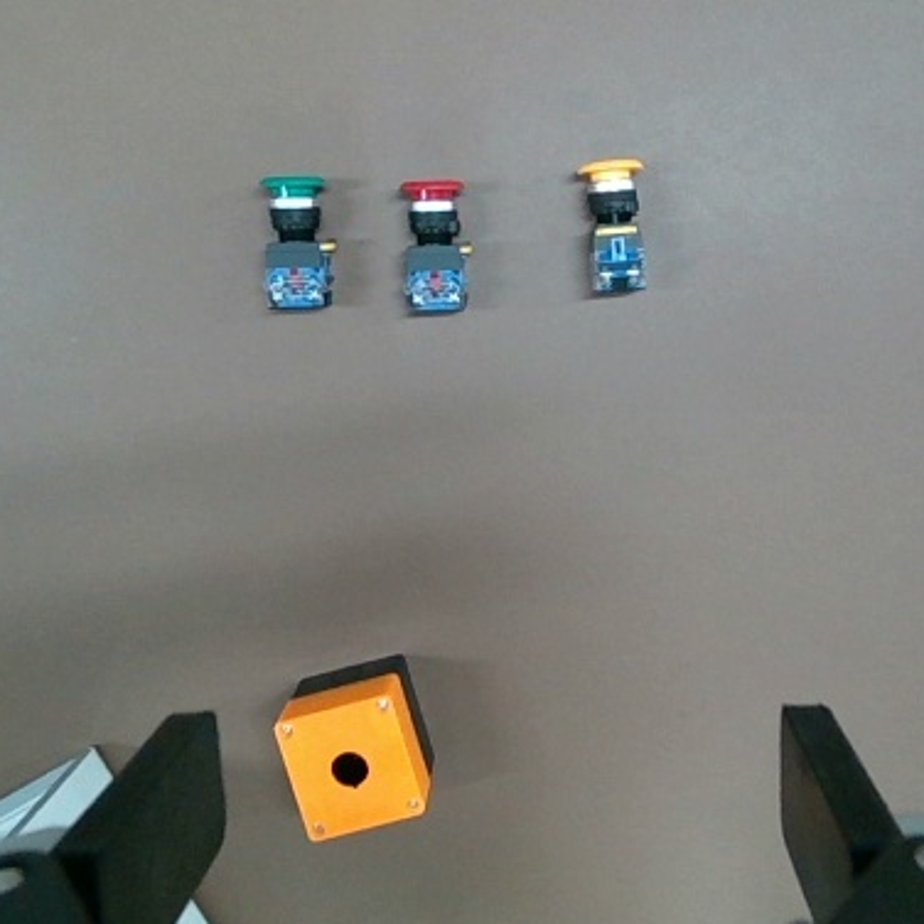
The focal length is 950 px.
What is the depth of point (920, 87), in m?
0.59
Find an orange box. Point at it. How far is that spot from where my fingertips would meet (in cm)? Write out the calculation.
Where the fingertips would meet: pixel (500, 726), depth ≈ 16.4 cm
Orange box: pixel (352, 743), depth ≈ 56.0 cm
Ahead = object depth - fingertip depth = 56.0 - 16.4 = 39.6 cm
Right of the fingertips ≈ -11.4 cm
Down from the fingertips ≈ 15.5 cm
Distance = √(ahead² + right² + down²) = √(39.6² + (-11.4)² + 15.5²) = 44.0 cm
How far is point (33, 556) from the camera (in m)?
0.60
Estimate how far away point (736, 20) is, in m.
0.58
